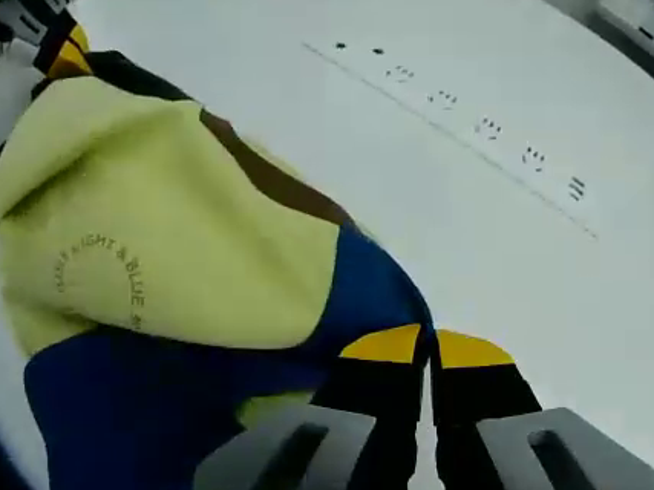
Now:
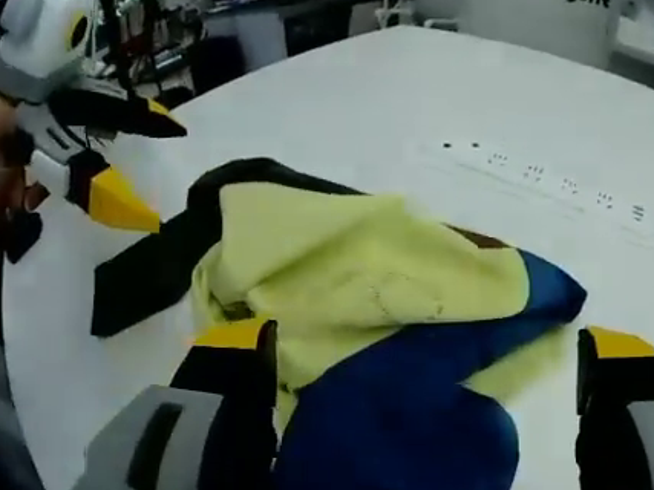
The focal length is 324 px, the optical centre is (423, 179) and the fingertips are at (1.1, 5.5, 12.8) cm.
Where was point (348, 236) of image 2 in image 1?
[92, 161]
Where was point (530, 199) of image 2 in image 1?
[429, 134]
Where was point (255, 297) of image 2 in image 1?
[2, 233]
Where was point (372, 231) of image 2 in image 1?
[131, 159]
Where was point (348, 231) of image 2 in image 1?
[88, 154]
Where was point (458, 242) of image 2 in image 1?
[244, 197]
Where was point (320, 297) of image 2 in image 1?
[28, 250]
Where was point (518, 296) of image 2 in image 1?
[302, 312]
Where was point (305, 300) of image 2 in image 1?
[22, 250]
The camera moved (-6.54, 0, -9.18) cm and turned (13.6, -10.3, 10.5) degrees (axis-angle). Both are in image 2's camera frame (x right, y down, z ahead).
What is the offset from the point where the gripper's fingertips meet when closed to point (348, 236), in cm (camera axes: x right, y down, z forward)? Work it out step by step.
In image 1: (92, 161)
Lens distortion: too large to triangulate
Estimated depth ≈ 18.9 cm
Right of the camera = (x − centre x) × depth ÷ focal length = (348 − 423) × 18.9 ÷ 324 = -4.4 cm
Down from the camera = (y − centre y) × depth ÷ focal length = (236 − 179) × 18.9 ÷ 324 = 3.3 cm
From the fingertips = (right, down, depth) − fingertips = (-4.4, 3.3, 18.9) − (1.1, 5.5, 12.8) = (-5.5, -2.2, 6.1) cm
Between the fingers? no
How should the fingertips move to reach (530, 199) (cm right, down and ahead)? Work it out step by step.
In image 1: (429, 134)
Lens distortion: too large to triangulate
Estimated depth ≈ 29.9 cm
Right of the camera ≈ 10.3 cm
Down from the camera ≈ 1.9 cm
From the fingertips = (right, down, depth) − fingertips = (10.3, 1.9, 29.9) − (1.1, 5.5, 12.8) = (9.2, -3.6, 17.1) cm
Between the fingers? no
